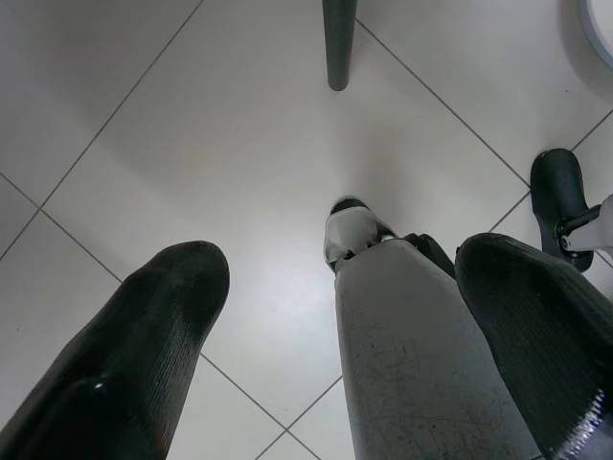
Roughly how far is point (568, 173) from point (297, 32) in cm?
45.6

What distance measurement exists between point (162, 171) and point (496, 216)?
1.731 feet

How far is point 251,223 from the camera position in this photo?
62.2 cm

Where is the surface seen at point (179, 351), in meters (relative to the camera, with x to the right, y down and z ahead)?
(-0.024, 0.023, 0.073)

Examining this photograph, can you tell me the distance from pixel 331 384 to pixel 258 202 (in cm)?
32.7

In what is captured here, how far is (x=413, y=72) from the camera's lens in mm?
604

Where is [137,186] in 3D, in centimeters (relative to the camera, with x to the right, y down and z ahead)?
(-27.9, -6.8, 63.0)

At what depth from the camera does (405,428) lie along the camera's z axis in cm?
10.6

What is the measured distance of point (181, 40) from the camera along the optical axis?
0.60 m

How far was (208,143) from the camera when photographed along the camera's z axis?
0.61 metres

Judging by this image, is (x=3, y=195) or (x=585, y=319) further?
(x=3, y=195)

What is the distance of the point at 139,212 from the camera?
634 millimetres

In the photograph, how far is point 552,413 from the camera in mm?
66

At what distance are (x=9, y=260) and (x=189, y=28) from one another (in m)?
0.49

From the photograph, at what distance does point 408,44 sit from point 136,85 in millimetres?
434

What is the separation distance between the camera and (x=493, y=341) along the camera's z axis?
8.7 centimetres

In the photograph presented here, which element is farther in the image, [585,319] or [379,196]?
[379,196]

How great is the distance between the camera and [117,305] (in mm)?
67

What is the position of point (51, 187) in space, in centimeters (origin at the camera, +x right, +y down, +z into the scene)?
(-43.0, -6.9, 64.6)

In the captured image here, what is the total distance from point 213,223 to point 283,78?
0.823ft

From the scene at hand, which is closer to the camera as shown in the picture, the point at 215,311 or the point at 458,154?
the point at 215,311

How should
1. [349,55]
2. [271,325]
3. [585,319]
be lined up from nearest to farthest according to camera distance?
1. [585,319]
2. [349,55]
3. [271,325]

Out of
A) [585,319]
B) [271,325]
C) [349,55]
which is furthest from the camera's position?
[271,325]
